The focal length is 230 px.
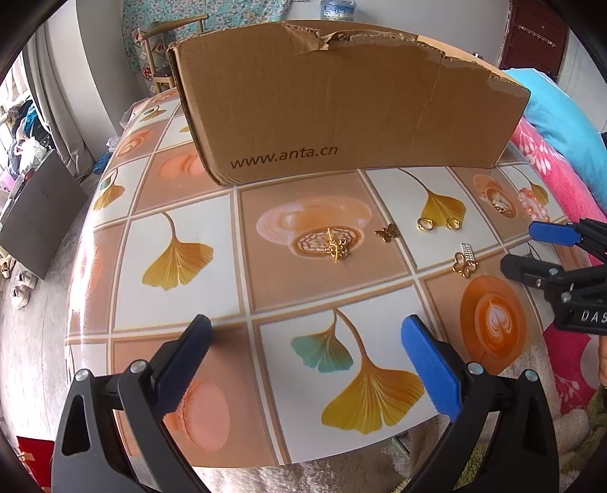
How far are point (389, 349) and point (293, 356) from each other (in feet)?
0.158

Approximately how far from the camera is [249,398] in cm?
9.4

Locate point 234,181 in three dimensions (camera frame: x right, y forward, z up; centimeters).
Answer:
(-5.0, 15.9, 5.4)

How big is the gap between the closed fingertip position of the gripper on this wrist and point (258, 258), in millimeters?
42

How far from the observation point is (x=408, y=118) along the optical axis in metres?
0.133

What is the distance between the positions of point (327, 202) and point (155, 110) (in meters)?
0.361

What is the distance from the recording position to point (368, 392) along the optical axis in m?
0.095

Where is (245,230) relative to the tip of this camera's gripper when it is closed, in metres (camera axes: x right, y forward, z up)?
(-0.036, 0.014, 0.050)

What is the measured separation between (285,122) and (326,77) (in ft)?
0.126

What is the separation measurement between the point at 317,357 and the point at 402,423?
57 mm

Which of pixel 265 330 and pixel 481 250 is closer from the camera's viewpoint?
pixel 265 330

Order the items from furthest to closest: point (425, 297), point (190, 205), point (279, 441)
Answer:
1. point (190, 205)
2. point (425, 297)
3. point (279, 441)

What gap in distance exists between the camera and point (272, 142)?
0.454ft

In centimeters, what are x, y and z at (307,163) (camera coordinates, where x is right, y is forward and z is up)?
(0.3, 16.0, 6.6)

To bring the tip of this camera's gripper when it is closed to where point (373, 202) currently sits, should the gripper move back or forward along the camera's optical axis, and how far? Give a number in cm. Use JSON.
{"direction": "forward", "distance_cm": 2.5}

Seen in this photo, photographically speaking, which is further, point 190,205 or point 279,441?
point 190,205

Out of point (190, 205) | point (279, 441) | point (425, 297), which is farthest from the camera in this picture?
point (190, 205)

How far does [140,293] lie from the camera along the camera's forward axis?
12.0cm

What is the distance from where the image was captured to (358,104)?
0.121 meters

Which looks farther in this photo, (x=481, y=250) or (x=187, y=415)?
(x=481, y=250)

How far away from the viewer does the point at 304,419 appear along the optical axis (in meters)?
0.089

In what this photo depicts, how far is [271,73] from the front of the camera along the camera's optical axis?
96mm

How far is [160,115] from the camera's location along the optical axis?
263 mm

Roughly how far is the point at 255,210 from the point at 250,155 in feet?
0.124

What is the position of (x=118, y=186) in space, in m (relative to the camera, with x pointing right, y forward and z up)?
(-0.188, 0.175, 0.070)

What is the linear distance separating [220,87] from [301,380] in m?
0.157

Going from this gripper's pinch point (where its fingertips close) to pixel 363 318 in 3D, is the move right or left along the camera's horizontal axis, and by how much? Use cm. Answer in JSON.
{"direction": "right", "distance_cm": 3.1}
